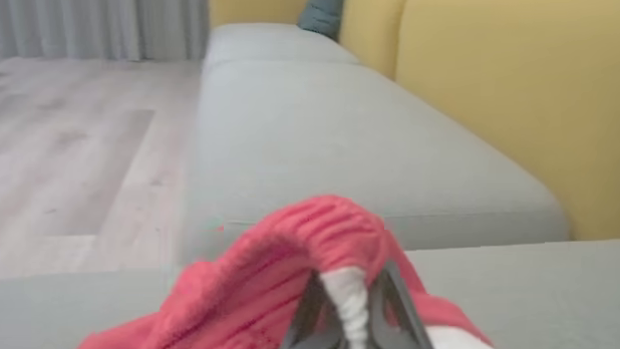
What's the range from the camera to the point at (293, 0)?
The point at (293, 0) lies at roughly 2.723 m from the camera.
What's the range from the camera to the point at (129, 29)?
The point at (129, 29) lies at roughly 3.528 m from the camera.
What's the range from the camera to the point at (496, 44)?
The point at (496, 44) lies at roughly 1.022 m from the camera.
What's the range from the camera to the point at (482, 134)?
The point at (482, 134) lies at roughly 1.059 m from the camera.
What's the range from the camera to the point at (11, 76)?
The point at (11, 76) lies at roughly 2.930 m from the camera.
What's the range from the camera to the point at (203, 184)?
The point at (203, 184) lies at roughly 0.726 m from the camera.
